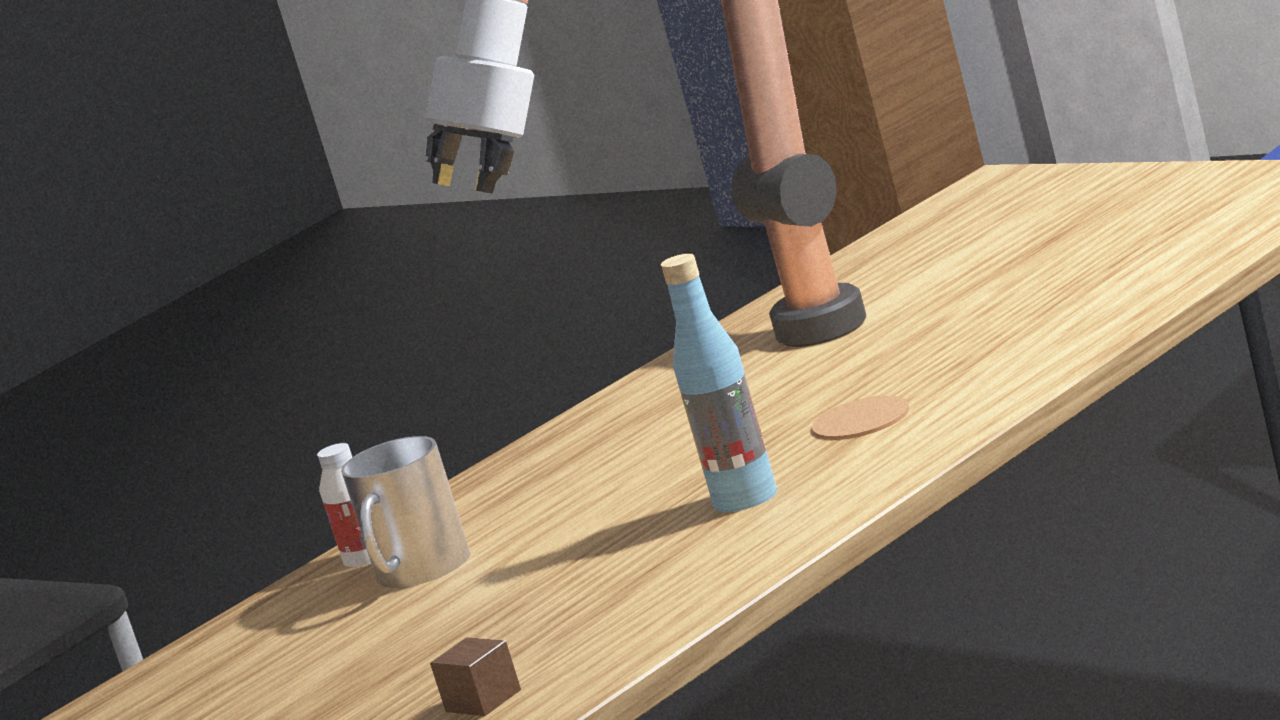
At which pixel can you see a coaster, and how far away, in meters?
(860, 417), 2.879 meters

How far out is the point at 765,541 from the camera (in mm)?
2659

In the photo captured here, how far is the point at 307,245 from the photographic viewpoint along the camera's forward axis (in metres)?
7.101

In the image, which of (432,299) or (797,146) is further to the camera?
(432,299)

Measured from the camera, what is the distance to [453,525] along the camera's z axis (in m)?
2.805

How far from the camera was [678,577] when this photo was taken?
2636 millimetres

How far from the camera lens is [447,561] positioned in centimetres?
279.8

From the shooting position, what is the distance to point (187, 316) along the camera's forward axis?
6.785 m

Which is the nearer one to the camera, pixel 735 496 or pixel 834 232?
pixel 735 496

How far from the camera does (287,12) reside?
7.196 metres

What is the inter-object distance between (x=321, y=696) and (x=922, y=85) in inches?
113.48

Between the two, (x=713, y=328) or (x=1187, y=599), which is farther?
(x=1187, y=599)

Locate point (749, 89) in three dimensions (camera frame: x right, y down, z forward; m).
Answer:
(0.110, -0.271, 3.081)

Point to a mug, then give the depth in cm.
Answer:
(406, 512), 277.3 cm

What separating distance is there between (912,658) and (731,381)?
139.1 cm

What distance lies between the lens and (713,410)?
8.916 feet

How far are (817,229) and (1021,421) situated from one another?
1.419ft

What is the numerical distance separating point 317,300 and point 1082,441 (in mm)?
2440

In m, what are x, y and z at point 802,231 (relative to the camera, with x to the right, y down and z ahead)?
(0.165, -0.130, 3.115)
